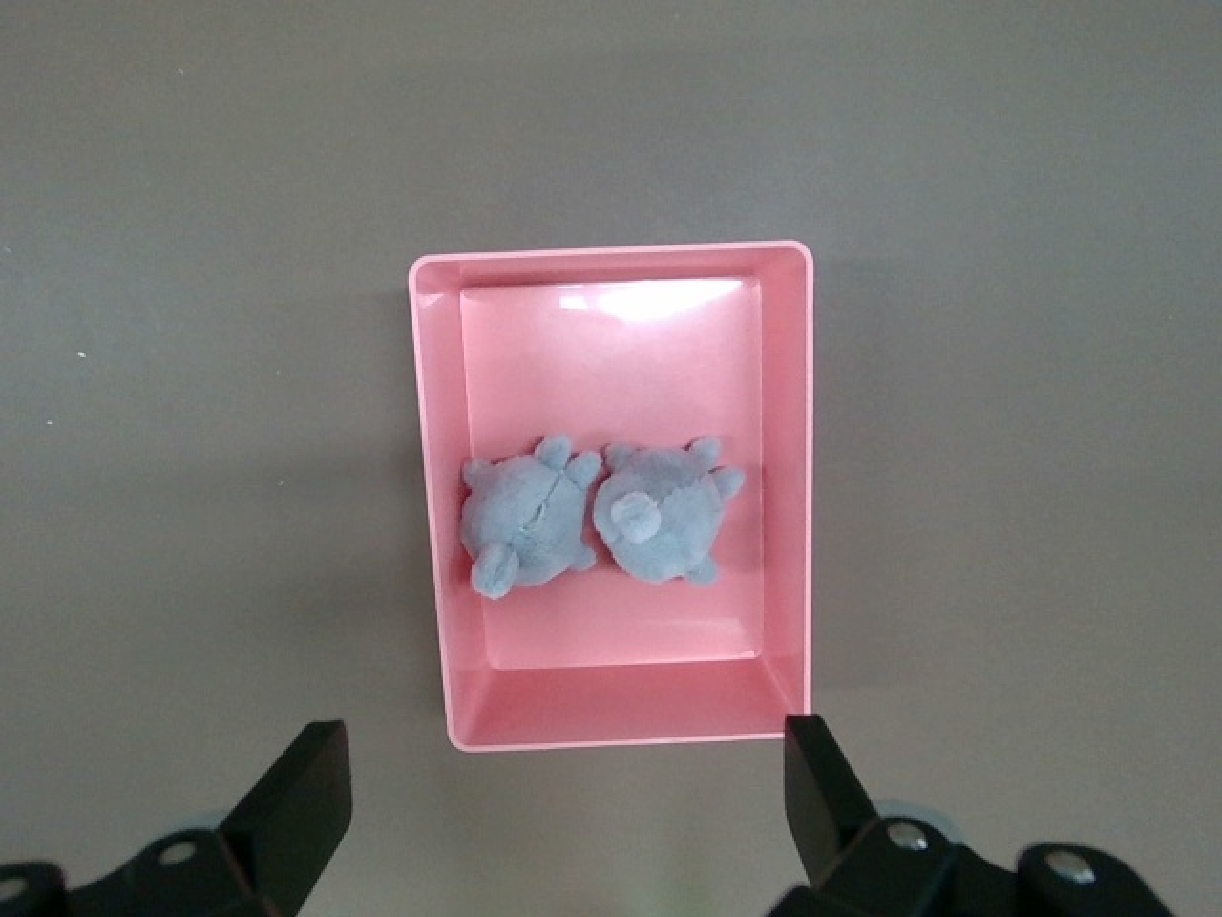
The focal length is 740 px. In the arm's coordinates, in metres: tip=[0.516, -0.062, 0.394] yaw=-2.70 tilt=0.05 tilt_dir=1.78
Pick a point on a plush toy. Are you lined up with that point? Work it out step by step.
Plush toy: at (524, 511)
Spot straight below the gripper: (600, 461)
Error right in the picture ≈ -0.052 m
Error up in the picture ≈ -0.028 m
Picture right, in the arm's axes = (cos(yaw), sin(yaw)) = (cos(-2.70), sin(-2.70)) = (-0.904, -0.427)
Picture up, in the arm's axes = (-sin(yaw), cos(yaw)) = (0.427, -0.904)
Move = error right × picture right + error up × picture up = -0.052 × (-0.904, -0.427) + (-0.028) × (0.427, -0.904) = (0.035, 0.048) m
Target = tip + move = (0.516, -0.062) + (0.035, 0.048) = (0.551, -0.014) m
Distance to move = √(0.035² + 0.048²) = 0.059 m
Lined up (within 0.02 m)? 0.059 ≥ 0.02, so no
